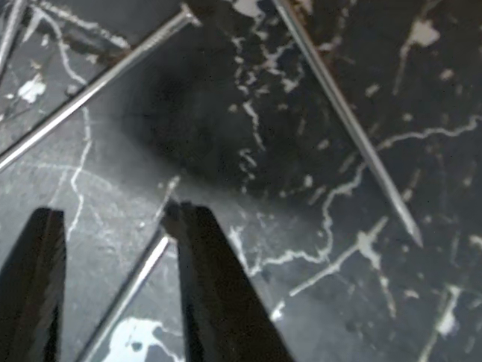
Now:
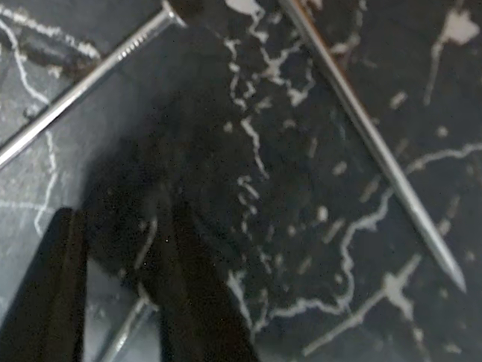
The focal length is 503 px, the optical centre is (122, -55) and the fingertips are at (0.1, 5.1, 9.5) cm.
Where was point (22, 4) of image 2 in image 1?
[66, 3]
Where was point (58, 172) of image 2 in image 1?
[92, 140]
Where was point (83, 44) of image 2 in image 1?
[116, 37]
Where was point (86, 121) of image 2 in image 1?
[117, 100]
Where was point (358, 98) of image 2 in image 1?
[339, 88]
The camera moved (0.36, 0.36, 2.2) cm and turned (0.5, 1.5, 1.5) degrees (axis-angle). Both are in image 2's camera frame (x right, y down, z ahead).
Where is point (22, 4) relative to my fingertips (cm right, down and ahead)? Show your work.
Same point in image 1: (66, 3)
Lens distortion: small
With the camera's turn undone = (66, 3) rotated by (-0.5, -1.5, -1.5) degrees = (54, 9)
Disparity in x = 54 - 22 = 32 px
Pixels from centre = 54 - 122 = -68 px
Depth = (focal length * move right - pixels from centre * move ahead) / disparity = (503 * 0.36 - (-68) * 2.2) / 32 = (181.08 - (-149.6)) / 32 = 330.68 / 32 = 10.3 cm
Right of the camera = (x - centre x) * depth / focal length = (22 - 122) * 10.3 / 503 = -2.0 cm
Down from the camera = (y - centre y) * depth / focal length = (4 - (-55)) * 10.3 / 503 = 1.2 cm
From the fingertips = (right, down, depth) - fingertips = (-2.0, 1.2, 10.3) - (0.1, 5.1, 9.5) = (-2.1, -3.9, 0.8) cm
Between the fingers? no
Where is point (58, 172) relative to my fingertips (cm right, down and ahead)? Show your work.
Same point in image 1: (92, 140)
Lens distortion: small
With the camera's turn undone = (92, 140) rotated by (-0.5, -1.5, -1.5) degrees = (84, 146)
Disparity in x = 84 - 58 = 26 px
Pixels from centre = 84 - 122 = -38 px
Depth = (focal length * move right - pixels from centre * move ahead) / disparity = (503 * 0.36 - (-38) * 2.2) / 26 = (181.08 - (-83.6)) / 26 = 264.68 / 26 = 10.2 cm
Right of the camera: about -1.3 cm
Down from the camera: about 4.3 cm
From the fingertips = (right, down, depth) - fingertips = (-1.3, 4.3, 10.2) - (0.1, 5.1, 9.5) = (-1.4, -0.8, 0.7) cm
Between the fingers? maybe
